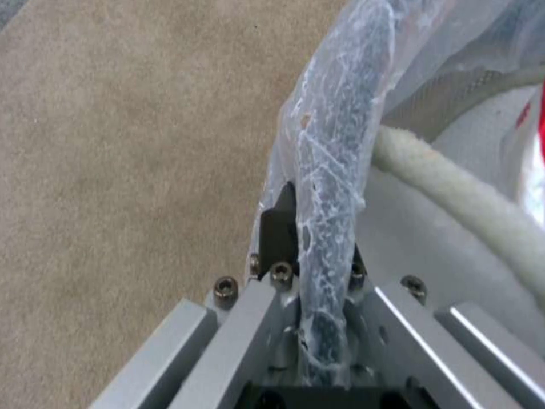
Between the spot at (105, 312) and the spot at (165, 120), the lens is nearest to the spot at (105, 312).
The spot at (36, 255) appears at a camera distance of 39cm.
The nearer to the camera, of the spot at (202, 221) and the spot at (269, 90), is the spot at (202, 221).
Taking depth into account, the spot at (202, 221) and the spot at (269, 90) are 22cm apart.
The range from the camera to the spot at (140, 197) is 43cm.
